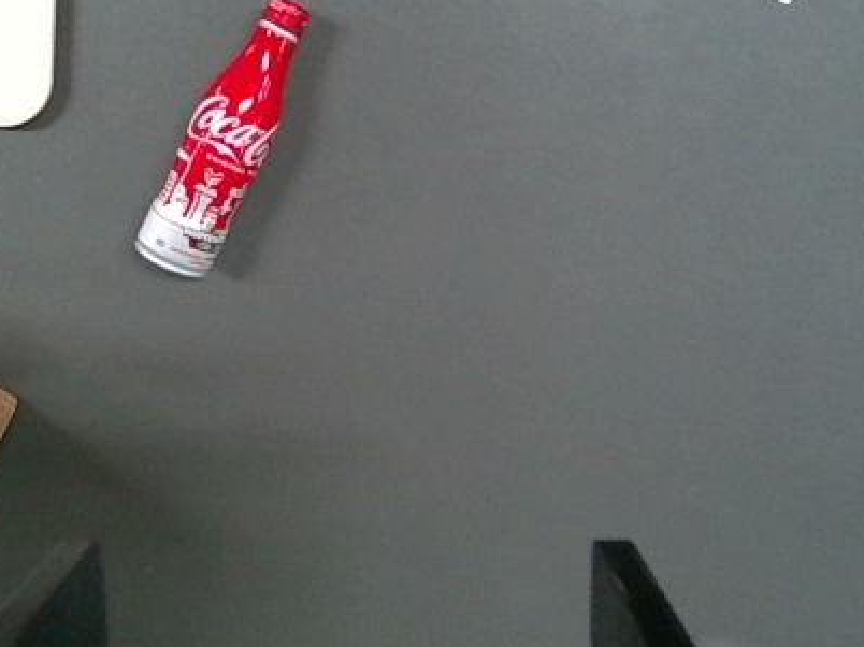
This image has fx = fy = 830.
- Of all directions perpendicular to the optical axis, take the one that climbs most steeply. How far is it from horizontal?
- 13°
